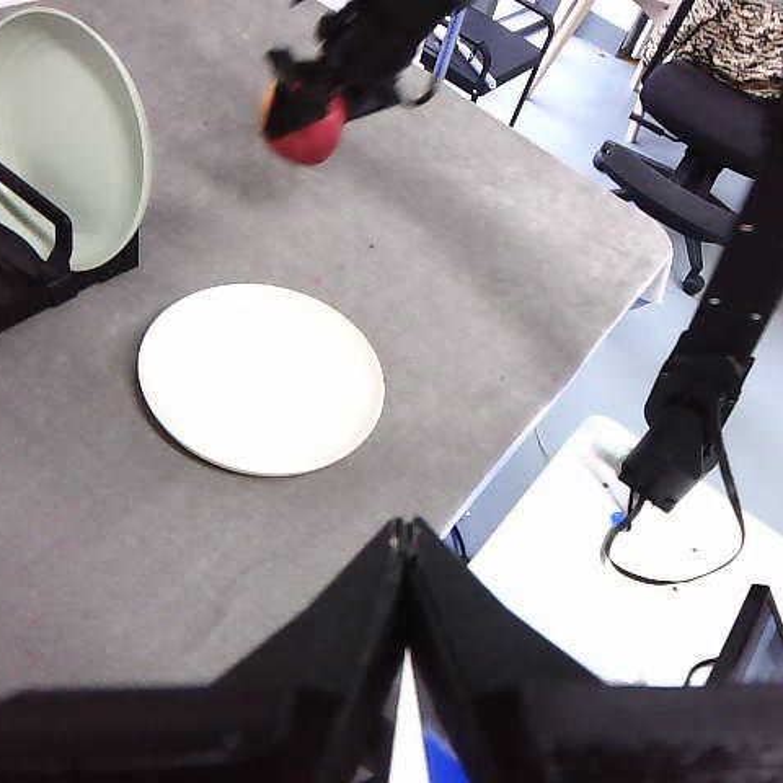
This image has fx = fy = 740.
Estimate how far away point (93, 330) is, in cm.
61.7
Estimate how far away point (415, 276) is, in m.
0.775
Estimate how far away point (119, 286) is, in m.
0.654
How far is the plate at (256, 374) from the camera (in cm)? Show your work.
Real size ≈ 20.1 cm
Edges: (139, 380), (382, 380)
Size in pixels = 382 - 139 = 243 px
Depth = focal length * real size / size in pixels = 740 * 20.1 / 243 = 61.2 cm
